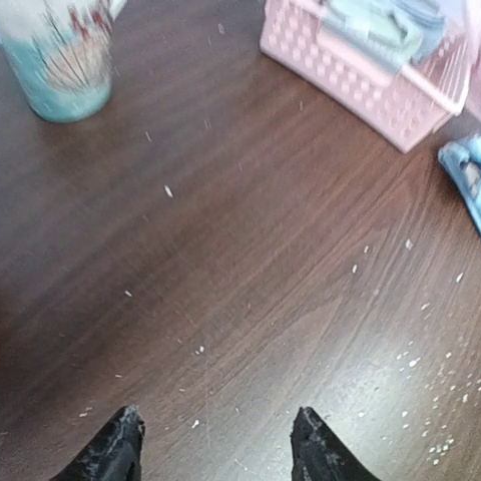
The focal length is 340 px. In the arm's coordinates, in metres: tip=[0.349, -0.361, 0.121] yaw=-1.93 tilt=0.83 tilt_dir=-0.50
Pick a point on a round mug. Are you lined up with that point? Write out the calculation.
Round mug: at (55, 50)
Going straight down, the gripper lands at: (188, 404)
Error right in the image ≈ -0.103 m
Error up in the image ≈ 0.203 m
Image right, in the arm's axes = (cos(yaw), sin(yaw)) = (cos(-1.93), sin(-1.93)) = (-0.352, -0.936)
Image up, in the arm's axes = (-sin(yaw), cos(yaw)) = (0.936, -0.352)
Move = error right × image right + error up × image up = -0.103 × (-0.352, -0.936) + 0.203 × (0.936, -0.352) = (0.226, 0.025) m
Goal = tip + move = (0.349, -0.361) + (0.226, 0.025) = (0.575, -0.336) m
Distance to move = √(0.226² + 0.025²) = 0.227 m
Lined up (within 0.02 m)? 0.227 ≥ 0.02, so no
